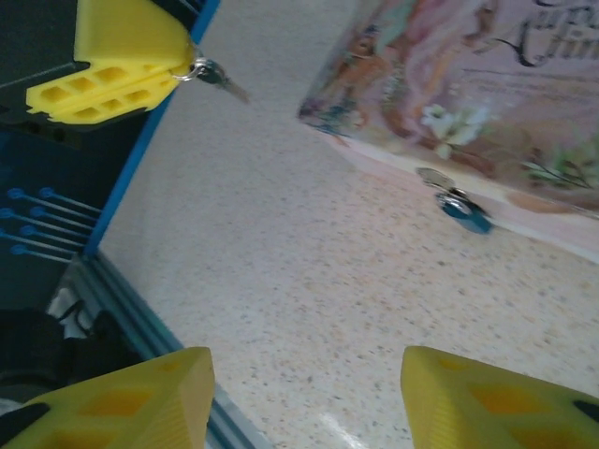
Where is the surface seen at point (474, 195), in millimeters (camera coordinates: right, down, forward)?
(92, -18, 193)

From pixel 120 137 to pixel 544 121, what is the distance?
705 mm

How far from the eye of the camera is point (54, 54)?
0.12m

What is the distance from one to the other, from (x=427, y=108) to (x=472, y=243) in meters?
0.10

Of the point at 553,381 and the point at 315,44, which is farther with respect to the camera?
the point at 315,44

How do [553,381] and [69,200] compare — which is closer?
[553,381]

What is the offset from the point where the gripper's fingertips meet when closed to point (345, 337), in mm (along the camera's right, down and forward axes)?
(34, 51, 193)

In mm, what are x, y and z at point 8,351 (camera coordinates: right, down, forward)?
(-284, 120, 353)

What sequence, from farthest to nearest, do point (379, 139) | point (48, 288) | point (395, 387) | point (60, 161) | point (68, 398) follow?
point (48, 288), point (60, 161), point (395, 387), point (379, 139), point (68, 398)

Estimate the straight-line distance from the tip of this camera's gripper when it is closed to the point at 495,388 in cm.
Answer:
4.3

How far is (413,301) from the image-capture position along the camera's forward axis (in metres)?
0.26

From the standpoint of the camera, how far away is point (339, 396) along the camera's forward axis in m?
0.27

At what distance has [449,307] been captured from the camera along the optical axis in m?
0.24

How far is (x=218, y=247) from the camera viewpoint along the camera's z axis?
423 millimetres

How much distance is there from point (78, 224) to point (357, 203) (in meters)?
0.59

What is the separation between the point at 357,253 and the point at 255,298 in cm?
11.6

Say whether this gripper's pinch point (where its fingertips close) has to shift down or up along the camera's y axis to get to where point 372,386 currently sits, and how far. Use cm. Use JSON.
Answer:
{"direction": "down", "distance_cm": 7.9}

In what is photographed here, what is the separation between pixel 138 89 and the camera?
14.7 cm

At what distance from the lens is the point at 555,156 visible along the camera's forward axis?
15.7 centimetres

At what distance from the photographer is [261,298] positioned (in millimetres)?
355

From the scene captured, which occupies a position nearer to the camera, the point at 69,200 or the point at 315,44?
the point at 315,44

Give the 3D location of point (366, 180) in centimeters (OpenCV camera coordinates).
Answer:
(5.8, -4.2, 32.3)

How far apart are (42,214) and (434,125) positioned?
2.265 feet

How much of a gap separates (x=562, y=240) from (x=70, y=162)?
28.47 inches

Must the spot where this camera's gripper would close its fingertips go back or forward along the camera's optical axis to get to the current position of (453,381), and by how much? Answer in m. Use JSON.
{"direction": "back", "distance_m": 0.022}

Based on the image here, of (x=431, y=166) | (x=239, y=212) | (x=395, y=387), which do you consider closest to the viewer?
(x=431, y=166)

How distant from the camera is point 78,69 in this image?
125 millimetres
